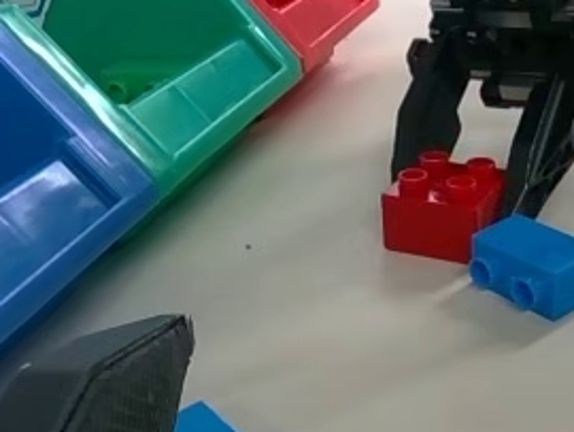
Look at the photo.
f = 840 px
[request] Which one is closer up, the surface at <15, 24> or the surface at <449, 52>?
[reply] surface at <15, 24>
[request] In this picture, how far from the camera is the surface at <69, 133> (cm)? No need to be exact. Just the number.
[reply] 25
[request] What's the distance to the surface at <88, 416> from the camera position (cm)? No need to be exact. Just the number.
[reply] 7
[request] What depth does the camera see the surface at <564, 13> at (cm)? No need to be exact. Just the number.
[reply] 28
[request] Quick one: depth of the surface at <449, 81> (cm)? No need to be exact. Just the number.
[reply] 31
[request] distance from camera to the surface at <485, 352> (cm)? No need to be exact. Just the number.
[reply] 21
